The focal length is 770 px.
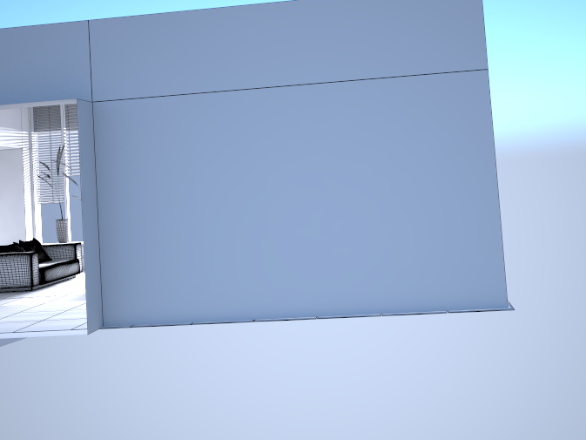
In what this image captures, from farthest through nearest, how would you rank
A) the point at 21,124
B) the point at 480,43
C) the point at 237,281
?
the point at 21,124, the point at 237,281, the point at 480,43

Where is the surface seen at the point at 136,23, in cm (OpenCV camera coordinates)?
(-157, -195, 755)

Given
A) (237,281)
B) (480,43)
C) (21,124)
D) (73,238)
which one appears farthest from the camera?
(73,238)

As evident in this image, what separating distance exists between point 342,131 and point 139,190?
2.09 m

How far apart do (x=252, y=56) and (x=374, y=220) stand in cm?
198

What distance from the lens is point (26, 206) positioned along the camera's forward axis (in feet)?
46.7

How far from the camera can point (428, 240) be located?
724cm

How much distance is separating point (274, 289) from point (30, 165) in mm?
8515

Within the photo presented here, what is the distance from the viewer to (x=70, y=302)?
966 cm

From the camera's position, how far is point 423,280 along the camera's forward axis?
7271 mm

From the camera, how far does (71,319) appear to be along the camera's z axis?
27.5ft

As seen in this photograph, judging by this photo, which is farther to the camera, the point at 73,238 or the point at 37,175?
the point at 73,238

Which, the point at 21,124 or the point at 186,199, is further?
the point at 21,124

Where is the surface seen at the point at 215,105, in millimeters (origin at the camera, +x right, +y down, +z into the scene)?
(-761, -1114, 7477)

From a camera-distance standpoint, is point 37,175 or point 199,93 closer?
point 199,93

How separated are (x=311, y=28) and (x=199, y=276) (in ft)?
8.66

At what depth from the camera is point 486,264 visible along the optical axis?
7.17m

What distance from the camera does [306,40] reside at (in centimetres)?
730

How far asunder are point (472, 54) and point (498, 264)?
197 cm

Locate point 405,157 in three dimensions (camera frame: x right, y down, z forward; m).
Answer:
(1.06, -0.59, 7.22)

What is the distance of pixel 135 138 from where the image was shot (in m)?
7.62

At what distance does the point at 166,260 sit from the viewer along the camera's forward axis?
7641 millimetres

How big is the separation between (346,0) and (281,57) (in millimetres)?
836
